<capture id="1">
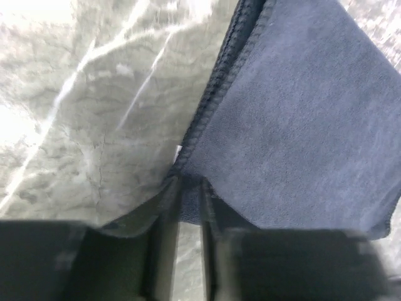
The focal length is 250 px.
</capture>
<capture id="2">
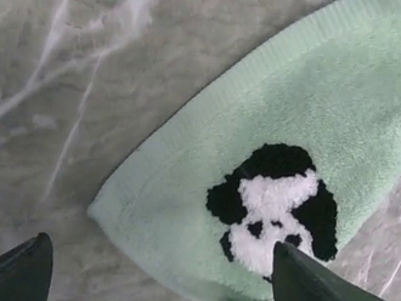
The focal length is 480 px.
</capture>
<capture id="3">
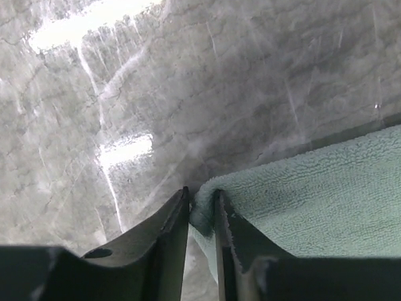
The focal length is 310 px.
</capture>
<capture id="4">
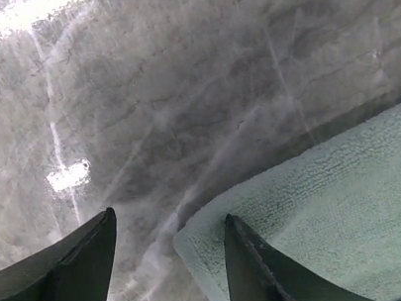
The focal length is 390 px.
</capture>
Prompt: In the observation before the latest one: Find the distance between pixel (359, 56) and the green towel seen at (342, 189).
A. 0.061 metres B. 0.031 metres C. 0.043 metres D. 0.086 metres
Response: A.

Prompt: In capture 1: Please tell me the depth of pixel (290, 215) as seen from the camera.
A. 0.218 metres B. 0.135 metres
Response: A.

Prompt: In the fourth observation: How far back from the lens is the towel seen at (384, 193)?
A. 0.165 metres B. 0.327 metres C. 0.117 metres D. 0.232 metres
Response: A.

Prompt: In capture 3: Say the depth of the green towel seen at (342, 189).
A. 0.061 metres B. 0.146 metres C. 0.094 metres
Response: B.

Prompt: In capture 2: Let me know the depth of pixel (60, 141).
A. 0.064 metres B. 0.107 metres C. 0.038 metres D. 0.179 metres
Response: D.

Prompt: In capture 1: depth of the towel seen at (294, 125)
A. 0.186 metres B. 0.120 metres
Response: A.

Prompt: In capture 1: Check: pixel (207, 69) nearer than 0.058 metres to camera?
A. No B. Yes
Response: A.

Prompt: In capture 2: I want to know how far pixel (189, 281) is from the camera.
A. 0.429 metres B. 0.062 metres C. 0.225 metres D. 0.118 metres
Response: C.

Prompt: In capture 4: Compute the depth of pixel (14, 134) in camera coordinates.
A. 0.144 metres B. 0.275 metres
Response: A.

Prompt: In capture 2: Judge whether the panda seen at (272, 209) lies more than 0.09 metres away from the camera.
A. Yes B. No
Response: A.

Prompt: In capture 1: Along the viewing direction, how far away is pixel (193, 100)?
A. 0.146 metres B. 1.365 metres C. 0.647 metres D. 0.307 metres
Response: A.

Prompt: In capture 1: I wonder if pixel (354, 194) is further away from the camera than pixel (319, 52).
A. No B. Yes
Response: B.

